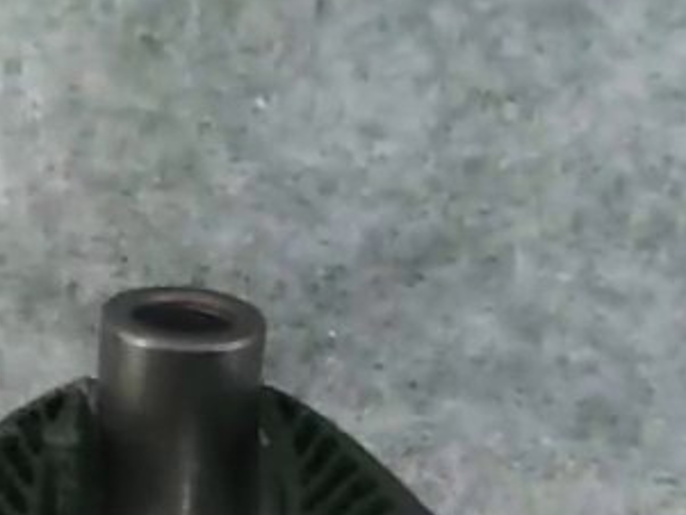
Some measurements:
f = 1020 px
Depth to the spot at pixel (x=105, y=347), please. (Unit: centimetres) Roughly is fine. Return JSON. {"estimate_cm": 11}
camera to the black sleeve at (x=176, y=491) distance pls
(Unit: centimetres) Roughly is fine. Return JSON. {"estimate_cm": 11}
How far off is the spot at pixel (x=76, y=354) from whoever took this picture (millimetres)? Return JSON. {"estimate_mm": 130}
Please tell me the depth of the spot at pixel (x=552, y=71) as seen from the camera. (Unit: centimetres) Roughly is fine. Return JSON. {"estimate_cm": 13}
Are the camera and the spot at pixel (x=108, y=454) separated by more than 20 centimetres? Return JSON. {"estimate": false}
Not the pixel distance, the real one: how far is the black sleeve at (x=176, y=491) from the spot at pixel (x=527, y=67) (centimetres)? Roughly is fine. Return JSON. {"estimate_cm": 6}
